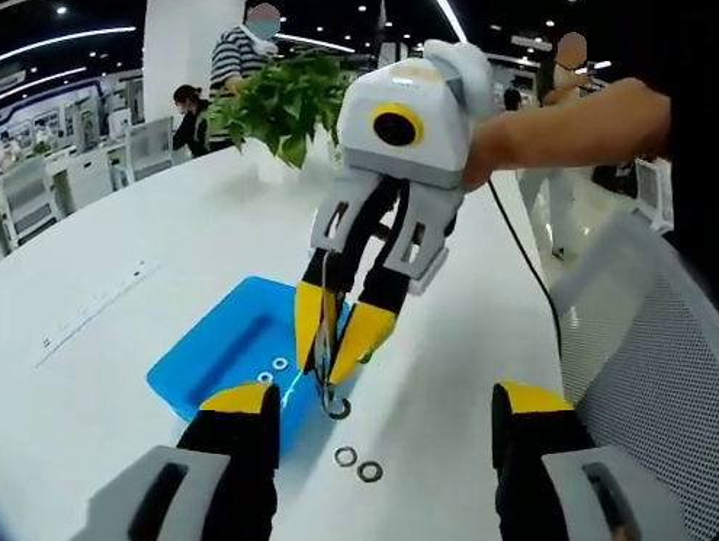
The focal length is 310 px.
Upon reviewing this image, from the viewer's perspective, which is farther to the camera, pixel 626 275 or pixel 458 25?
pixel 458 25

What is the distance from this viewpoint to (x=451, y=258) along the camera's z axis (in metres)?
0.463

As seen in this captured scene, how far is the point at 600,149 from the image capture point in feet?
0.668

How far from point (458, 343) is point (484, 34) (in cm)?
612.6

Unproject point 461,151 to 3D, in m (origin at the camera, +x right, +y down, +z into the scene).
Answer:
(0.054, -0.063, 0.149)

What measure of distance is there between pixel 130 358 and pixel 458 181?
36.9 cm

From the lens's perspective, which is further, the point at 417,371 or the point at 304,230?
the point at 304,230

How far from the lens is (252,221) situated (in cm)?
56.1

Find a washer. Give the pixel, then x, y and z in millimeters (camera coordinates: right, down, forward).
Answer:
(337, 409), at (-21, 121, 249)

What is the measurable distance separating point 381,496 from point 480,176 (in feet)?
0.836

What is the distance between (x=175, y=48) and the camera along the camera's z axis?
2118 mm

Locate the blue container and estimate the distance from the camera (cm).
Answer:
(220, 341), 28.2 cm

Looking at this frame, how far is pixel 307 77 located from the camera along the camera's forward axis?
0.610m

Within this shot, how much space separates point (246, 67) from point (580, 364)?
1614 millimetres

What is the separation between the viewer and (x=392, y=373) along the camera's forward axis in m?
0.284

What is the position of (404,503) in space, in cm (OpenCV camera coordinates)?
(2.8, 17.2, 17.5)

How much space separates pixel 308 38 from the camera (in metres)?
4.201

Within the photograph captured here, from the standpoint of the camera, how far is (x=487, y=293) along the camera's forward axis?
388 millimetres

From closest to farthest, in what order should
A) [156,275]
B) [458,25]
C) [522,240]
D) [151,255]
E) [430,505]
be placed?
[430,505], [156,275], [151,255], [522,240], [458,25]
